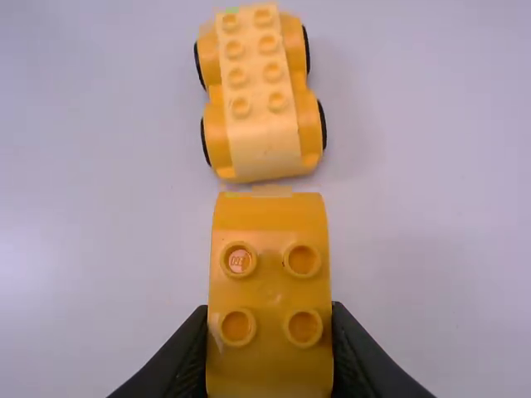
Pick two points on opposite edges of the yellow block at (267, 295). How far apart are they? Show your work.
Actual size ≈ 3.1 cm
Edge pixels: (209, 295), (330, 295)
Size in pixels = 330 - 209 = 121 px
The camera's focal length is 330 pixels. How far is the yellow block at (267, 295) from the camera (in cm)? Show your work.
Distance = focal length × actual size / size in pixels = 330 × 3.1 / 121 = 8.5 cm
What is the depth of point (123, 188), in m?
0.18
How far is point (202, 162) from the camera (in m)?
0.18
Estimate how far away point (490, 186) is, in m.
0.17
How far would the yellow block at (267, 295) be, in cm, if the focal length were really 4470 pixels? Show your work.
Distance = focal length × actual size / size in pixels = 4470 × 3.1 / 121 = 114.5 cm
